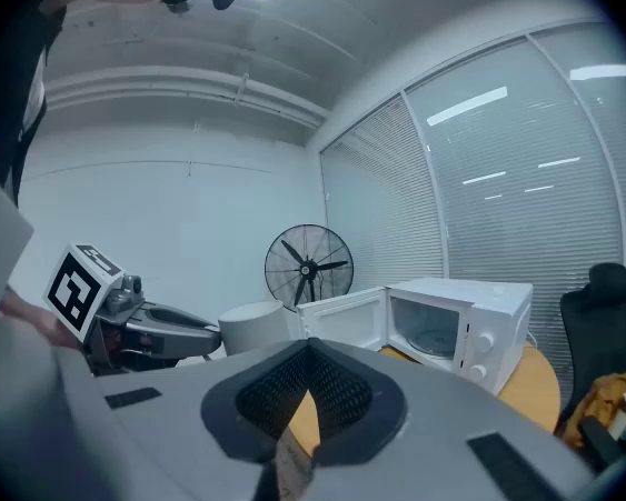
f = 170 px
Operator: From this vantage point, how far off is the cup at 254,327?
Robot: 6.2 inches
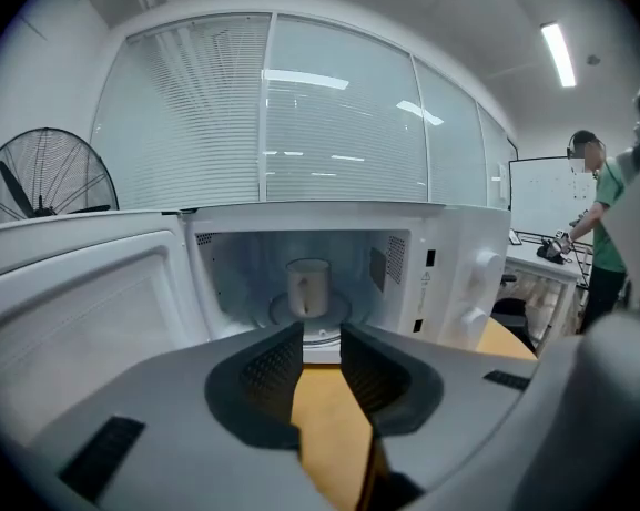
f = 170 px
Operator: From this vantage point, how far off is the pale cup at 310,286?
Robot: 10.8 inches
